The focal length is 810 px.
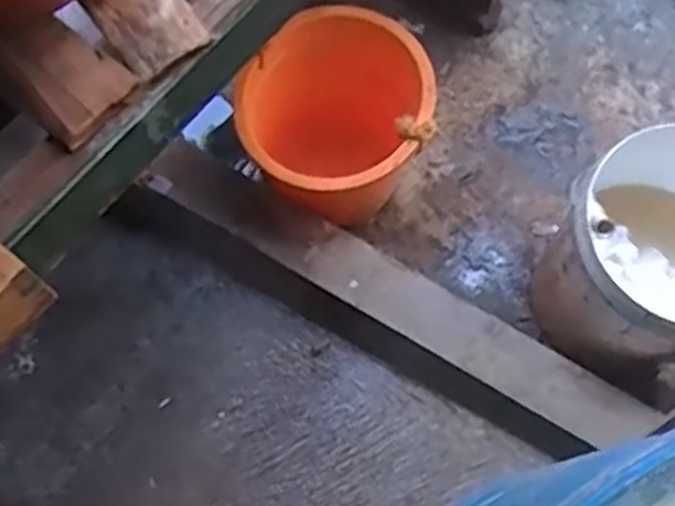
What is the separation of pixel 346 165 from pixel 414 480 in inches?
21.90

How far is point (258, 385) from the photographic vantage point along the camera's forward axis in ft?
4.467

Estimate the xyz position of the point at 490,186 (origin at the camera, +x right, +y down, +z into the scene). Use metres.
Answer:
(0.289, -0.125, 1.543)

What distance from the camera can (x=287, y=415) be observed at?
1353 millimetres

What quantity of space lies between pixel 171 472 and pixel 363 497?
0.318m

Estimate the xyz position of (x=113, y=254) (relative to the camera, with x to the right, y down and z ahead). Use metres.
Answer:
(-0.388, 0.002, 1.401)

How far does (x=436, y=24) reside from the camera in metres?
1.670

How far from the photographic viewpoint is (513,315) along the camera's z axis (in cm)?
148.4

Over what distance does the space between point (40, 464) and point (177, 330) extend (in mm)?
309

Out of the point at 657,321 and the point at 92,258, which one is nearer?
the point at 657,321

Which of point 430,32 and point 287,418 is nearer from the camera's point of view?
point 287,418

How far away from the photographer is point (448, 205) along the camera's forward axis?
59.87 inches

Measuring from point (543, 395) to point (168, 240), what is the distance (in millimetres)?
669

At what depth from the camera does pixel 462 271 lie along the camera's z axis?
1.480 metres

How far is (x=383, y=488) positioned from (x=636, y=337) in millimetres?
463

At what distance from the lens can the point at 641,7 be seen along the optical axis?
5.575 ft

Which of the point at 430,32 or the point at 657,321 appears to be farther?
the point at 430,32

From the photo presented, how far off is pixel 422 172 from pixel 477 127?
149 mm

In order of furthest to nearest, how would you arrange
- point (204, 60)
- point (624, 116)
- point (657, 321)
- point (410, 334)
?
point (624, 116)
point (410, 334)
point (657, 321)
point (204, 60)

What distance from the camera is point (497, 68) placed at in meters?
1.622

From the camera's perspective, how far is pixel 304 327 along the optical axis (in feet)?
4.524

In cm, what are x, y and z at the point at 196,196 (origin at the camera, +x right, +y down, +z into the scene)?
(-23.8, -9.5, 137.5)

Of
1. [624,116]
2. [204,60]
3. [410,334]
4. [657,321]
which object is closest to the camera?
[204,60]
